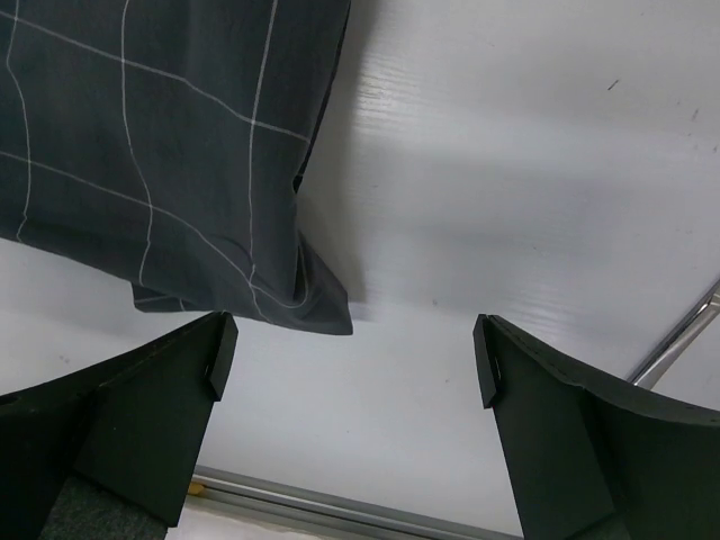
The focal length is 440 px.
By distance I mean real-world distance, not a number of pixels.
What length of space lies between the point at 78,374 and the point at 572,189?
0.827 ft

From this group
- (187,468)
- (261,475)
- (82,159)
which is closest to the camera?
(187,468)

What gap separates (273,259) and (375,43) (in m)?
0.131

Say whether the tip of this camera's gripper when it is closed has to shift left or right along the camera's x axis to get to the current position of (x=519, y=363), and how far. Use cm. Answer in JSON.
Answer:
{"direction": "right", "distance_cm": 4.4}

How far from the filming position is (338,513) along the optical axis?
0.380m

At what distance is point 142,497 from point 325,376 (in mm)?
237

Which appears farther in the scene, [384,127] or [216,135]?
[384,127]

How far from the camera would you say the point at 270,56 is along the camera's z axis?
18.7 centimetres

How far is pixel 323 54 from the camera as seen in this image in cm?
20.1

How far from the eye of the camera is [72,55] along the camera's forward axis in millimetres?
256

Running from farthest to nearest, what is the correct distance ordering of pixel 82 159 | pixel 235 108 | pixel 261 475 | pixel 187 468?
pixel 261 475, pixel 82 159, pixel 235 108, pixel 187 468

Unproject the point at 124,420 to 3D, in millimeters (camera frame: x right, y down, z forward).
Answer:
(-50, 31, 89)

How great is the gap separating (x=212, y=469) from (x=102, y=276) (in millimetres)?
190

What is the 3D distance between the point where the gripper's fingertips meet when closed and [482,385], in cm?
4.8

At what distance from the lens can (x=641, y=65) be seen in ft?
0.747

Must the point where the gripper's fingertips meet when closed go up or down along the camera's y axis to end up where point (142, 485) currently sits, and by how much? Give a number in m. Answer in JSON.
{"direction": "down", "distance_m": 0.029}

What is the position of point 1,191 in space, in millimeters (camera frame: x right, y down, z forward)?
(-257, -52, 305)

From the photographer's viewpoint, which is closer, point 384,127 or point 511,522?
point 384,127

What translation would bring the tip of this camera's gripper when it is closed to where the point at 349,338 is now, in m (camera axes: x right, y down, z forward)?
(-0.009, 0.032, 0.166)

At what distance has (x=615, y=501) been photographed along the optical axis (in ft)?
0.224

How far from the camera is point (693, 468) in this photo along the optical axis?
52 mm

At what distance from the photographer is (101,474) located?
3.21 inches

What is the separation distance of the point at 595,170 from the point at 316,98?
162mm

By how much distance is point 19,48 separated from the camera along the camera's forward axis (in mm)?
270

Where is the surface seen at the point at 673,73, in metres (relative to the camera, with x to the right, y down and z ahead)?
(0.158, -0.100, 0.227)

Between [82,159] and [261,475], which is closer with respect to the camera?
[82,159]

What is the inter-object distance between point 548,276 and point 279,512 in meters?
0.308
